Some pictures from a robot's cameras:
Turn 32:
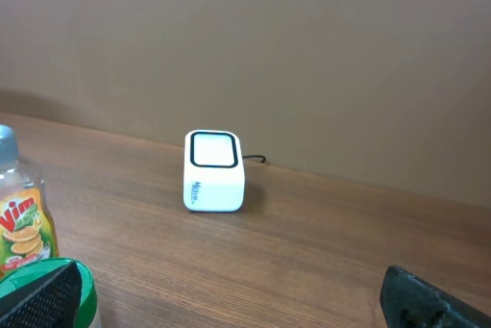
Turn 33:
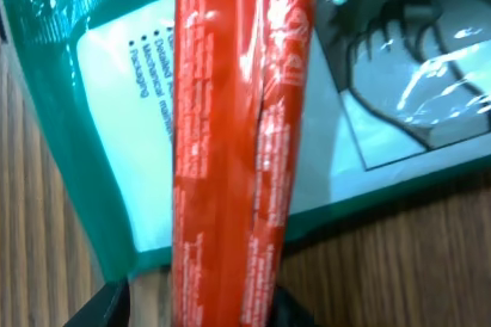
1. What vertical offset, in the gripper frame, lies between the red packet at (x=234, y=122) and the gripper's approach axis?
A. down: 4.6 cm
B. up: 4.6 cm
B.
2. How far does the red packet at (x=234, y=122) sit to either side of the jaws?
Right: 0.8 cm.
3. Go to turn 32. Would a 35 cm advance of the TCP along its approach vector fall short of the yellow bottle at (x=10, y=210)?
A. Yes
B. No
B.
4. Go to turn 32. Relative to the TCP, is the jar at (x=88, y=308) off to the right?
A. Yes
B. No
B.
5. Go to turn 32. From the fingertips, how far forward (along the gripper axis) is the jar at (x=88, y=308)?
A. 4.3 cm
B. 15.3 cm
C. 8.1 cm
C.
